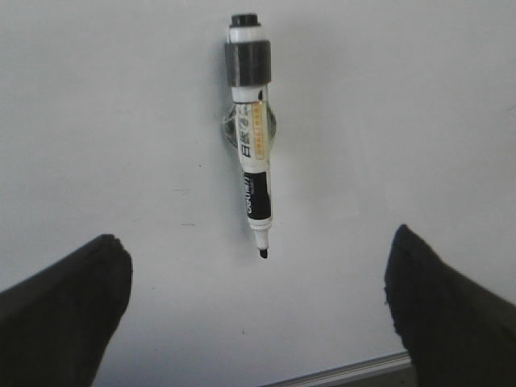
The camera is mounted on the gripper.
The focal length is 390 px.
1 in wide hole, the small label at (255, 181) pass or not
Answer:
Yes.
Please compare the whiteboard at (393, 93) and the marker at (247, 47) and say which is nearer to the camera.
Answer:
The marker is nearer.
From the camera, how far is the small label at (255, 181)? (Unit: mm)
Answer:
210 mm.
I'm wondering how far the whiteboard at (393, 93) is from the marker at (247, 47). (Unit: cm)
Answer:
Somewhere around 9.8 cm.
